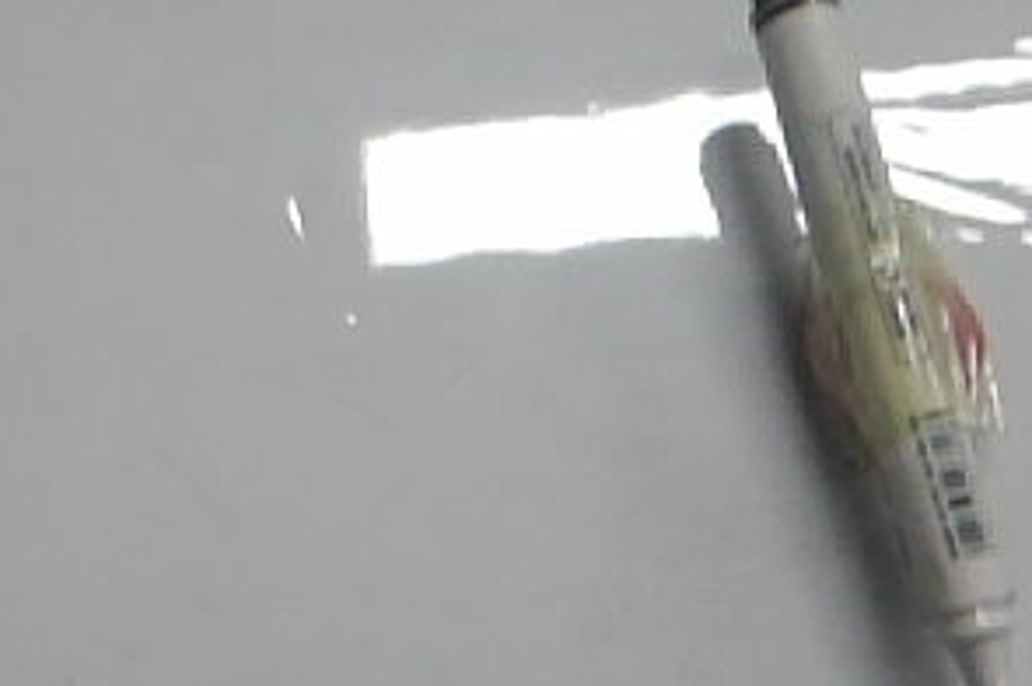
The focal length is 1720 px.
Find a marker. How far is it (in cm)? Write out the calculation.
Position in the image: (897, 337)
Endpoints: (833, 404), (983, 338)
Apparent span = √((983 - 833)² + (404 - 338)²) = 164 px
Real span ≈ 3.0 cm
Depth = focal length × real span / apparent span = 1720 × 3.0 / 164 = 31.5 cm
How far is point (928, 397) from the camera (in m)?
0.286
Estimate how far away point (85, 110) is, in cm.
32.4
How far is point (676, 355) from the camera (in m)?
0.309
